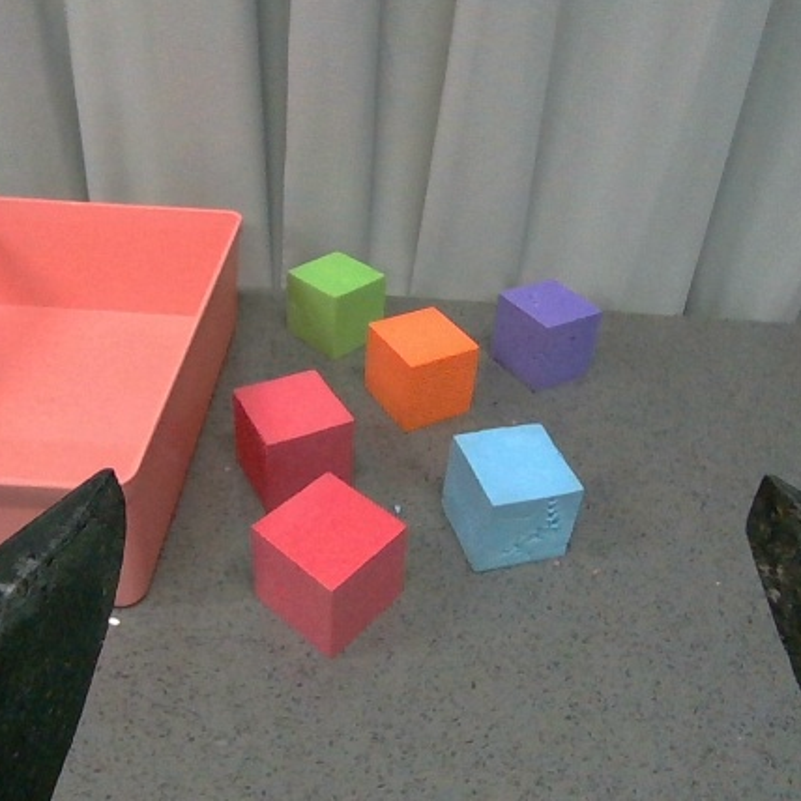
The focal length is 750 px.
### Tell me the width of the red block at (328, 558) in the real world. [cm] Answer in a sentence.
The estimated width of the red block at (328, 558) is 8.1 centimetres.

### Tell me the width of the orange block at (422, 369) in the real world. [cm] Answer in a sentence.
The estimated width of the orange block at (422, 369) is 9.4 centimetres.

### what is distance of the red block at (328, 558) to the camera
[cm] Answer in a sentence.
In camera coordinates, the red block at (328, 558) has a depth of 37.6 centimetres.

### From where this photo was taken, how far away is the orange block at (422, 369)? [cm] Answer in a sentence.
In this image, the depth of the orange block at (422, 369) is roughly 52.7 centimetres.

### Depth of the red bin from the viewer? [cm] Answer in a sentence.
The red bin is at a depth of 46.7 centimetres.

